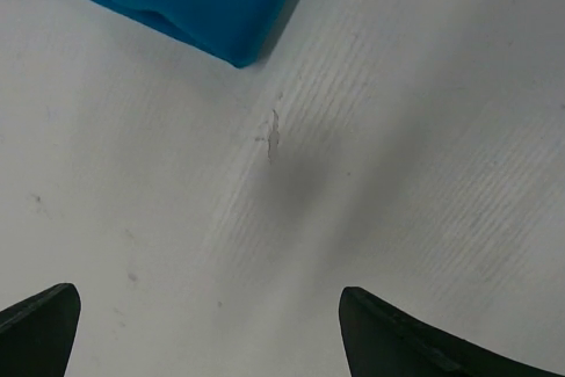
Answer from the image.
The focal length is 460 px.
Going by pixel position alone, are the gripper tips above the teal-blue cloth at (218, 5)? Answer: No.
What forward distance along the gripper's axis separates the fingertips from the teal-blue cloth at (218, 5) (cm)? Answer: The teal-blue cloth at (218, 5) lies ahead of the gripper tips, along the gripper axis, by 15.8 cm.
